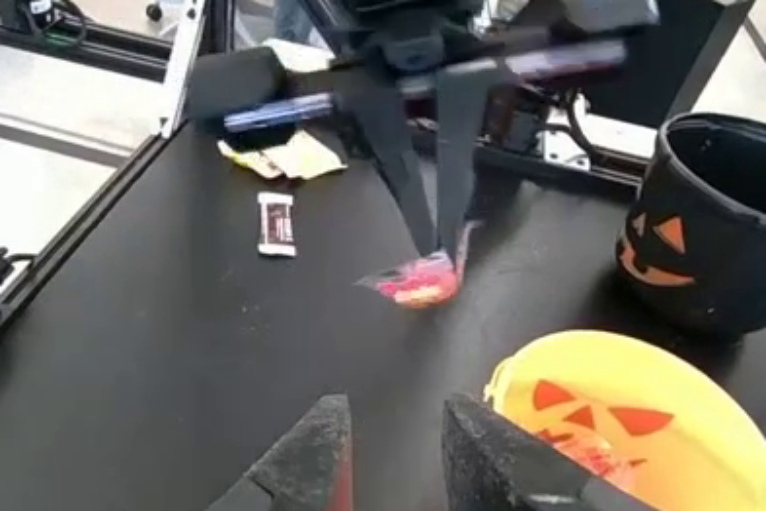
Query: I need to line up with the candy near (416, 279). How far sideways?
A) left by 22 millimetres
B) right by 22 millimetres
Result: B)
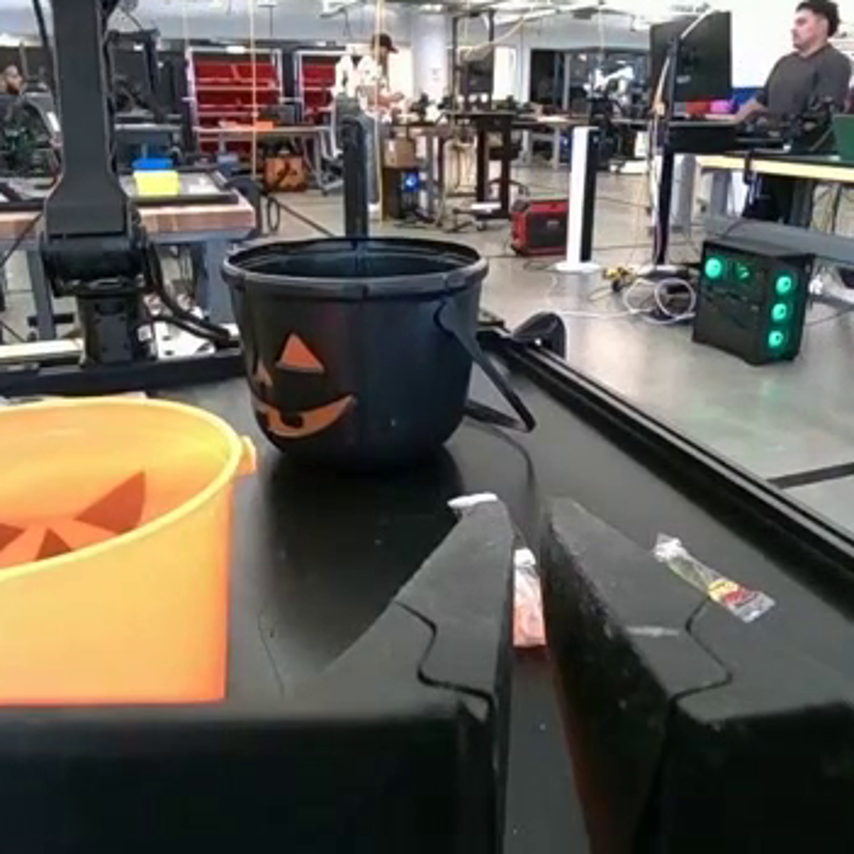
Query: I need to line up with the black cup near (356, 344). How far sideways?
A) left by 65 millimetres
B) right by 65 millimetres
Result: A)
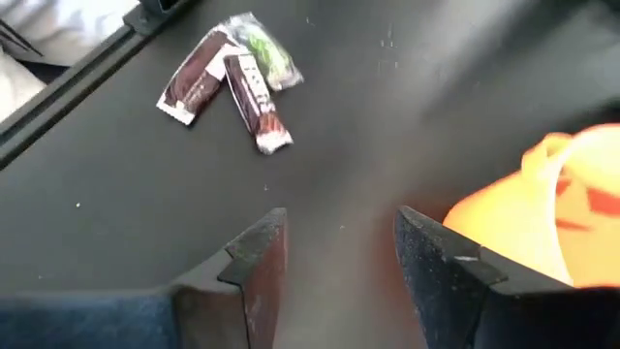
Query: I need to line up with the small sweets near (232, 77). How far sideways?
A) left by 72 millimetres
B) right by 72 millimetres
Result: A)
